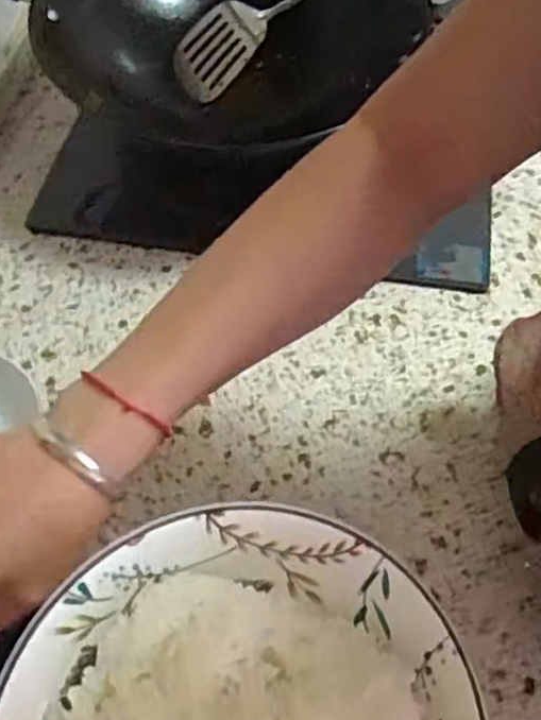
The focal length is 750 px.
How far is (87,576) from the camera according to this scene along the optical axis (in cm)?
29.7

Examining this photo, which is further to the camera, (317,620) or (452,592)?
(452,592)

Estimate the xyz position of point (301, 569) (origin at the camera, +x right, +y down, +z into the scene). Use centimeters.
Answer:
(1.3, 8.8, 31.5)

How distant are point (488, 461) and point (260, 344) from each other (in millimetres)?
298

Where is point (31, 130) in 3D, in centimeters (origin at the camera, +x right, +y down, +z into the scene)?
(-25.4, -24.6, 81.1)

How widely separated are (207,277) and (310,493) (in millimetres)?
272

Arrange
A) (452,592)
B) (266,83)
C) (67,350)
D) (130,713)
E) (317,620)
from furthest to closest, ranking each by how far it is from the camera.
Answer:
(266,83) → (67,350) → (452,592) → (317,620) → (130,713)

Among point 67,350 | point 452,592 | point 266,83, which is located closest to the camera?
point 452,592

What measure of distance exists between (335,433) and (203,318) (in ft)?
0.940

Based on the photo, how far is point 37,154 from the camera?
794 millimetres

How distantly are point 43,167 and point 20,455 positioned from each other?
0.523 m

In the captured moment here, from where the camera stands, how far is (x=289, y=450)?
608 mm

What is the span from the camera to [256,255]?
0.364 meters

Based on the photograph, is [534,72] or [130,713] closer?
[130,713]

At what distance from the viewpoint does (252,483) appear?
591 millimetres

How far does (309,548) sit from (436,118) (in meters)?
0.209

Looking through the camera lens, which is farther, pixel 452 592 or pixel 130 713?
pixel 452 592

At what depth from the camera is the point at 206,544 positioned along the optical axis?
0.312 meters

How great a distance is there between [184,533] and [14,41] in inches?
26.93

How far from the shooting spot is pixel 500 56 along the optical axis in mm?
327

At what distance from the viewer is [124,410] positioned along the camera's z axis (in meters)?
0.337

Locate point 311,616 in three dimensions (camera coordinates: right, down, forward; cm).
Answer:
(1.7, 10.5, 30.8)

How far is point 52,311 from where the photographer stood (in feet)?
2.239
